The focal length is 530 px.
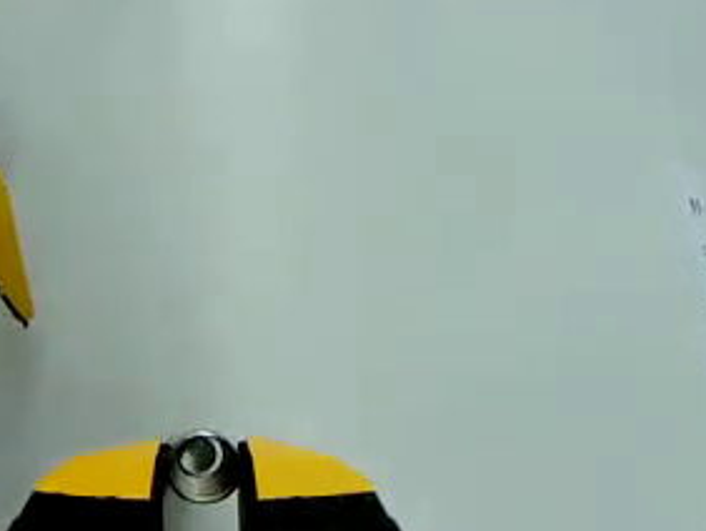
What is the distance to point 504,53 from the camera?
35.1 centimetres

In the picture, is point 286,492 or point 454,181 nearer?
point 286,492

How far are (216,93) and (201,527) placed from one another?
0.21m

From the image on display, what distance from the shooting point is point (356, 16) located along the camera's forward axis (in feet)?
1.03

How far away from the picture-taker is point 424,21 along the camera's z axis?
333mm

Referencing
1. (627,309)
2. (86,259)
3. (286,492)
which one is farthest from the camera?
(627,309)

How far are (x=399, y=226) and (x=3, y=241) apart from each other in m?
0.18

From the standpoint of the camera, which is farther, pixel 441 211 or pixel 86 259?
pixel 441 211

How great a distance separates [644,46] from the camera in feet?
1.48

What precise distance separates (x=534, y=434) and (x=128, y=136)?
0.818 ft

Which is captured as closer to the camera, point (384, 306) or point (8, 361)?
point (8, 361)

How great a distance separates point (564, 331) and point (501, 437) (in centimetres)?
7.1

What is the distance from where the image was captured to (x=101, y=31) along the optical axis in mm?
246

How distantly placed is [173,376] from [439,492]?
0.419ft

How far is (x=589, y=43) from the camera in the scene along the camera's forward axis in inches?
15.93

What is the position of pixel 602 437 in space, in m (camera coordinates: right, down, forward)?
(0.145, 0.097, 0.265)

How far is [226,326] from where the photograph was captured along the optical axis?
8.48 inches

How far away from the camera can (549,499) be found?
0.24 metres

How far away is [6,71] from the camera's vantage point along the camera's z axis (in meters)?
0.22

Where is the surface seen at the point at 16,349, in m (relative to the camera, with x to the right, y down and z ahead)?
(-0.131, 0.038, 0.179)

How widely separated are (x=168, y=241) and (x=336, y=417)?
0.10 metres

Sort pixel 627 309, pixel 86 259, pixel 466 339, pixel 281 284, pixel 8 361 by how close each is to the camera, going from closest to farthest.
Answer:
pixel 8 361 → pixel 86 259 → pixel 281 284 → pixel 466 339 → pixel 627 309

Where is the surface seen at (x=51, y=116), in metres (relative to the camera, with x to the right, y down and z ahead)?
(-0.144, -0.071, 0.219)
